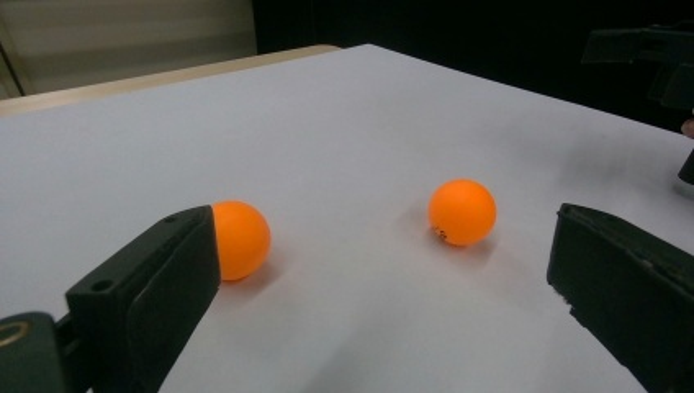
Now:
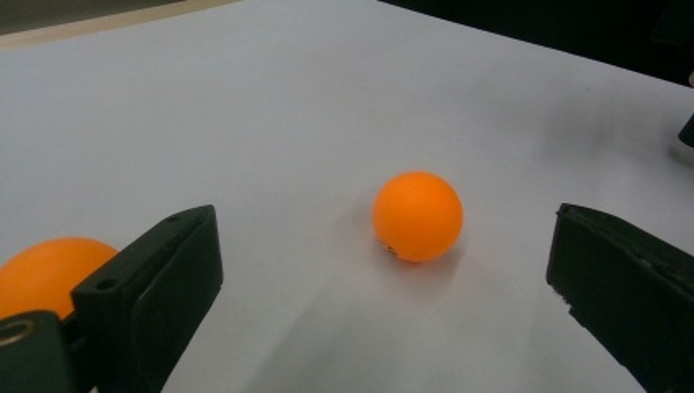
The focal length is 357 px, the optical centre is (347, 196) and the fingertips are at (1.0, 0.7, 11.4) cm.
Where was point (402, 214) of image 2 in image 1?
[453, 206]
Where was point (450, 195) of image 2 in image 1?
[488, 197]
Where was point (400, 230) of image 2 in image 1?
[450, 218]
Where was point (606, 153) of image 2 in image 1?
[617, 184]
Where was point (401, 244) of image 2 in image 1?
[451, 229]
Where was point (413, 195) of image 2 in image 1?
[460, 194]
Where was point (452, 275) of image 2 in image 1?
[488, 259]
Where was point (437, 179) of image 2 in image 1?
[479, 185]
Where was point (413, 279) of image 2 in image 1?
[458, 259]
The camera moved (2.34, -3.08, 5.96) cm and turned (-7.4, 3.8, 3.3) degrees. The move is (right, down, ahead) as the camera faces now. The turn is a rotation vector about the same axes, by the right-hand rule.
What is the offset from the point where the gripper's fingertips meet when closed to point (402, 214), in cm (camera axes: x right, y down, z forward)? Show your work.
Same point in image 1: (453, 206)
Lens distortion: small
With the camera's turn undone = (453, 206) rotated by (7.4, -3.8, -3.3) degrees = (427, 155)
Disparity in y = 155 - 214 = -59 px
Pixels from centre = 155 - 196 = -41 px
Depth = (focal length * move down - pixels from centre * move ahead) / disparity = (357 * (-3.08) - (-41) * 5.96) / (-59) = (-1099.56 - (-244.36)) / (-59) = -855.2 / (-59) = 14.5 cm
Right of the camera = (x - centre x) * depth / focal length = (402 - 347) * 14.5 / 357 = 2.2 cm
Down from the camera = (y - centre y) * depth / focal length = (214 - 196) * 14.5 / 357 = 0.7 cm
Offset = (right, down, depth) - fingertips = (2.2, 0.7, 14.5) - (1.0, 0.7, 11.4) = (1.2, 0.0, 3.1) cm
If I closed now, would that point be between the fingertips? no
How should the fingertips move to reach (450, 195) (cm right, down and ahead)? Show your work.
Same point in image 1: (488, 197)
Lens distortion: small
With the camera's turn undone = (488, 197) rotated by (7.4, -3.8, -3.3) degrees = (461, 144)
Disparity in y = 144 - 195 = -51 px
Pixels from centre = 144 - 196 = -52 px
Depth = (focal length * move down - pixels from centre * move ahead) / disparity = (357 * (-3.08) - (-52) * 5.96) / (-51) = (-1099.56 - (-309.92)) / (-51) = -789.64 / (-51) = 15.5 cm
Right of the camera = (x - centre x) * depth / focal length = (450 - 347) * 15.5 / 357 = 4.5 cm
Down from the camera = (y - centre y) * depth / focal length = (195 - 196) * 15.5 / 357 = 0.0 cm
Offset = (right, down, depth) - fingertips = (4.5, 0.0, 15.5) - (1.0, 0.7, 11.4) = (3.5, -0.7, 4.1) cm
If I closed now, would that point be between the fingertips? no
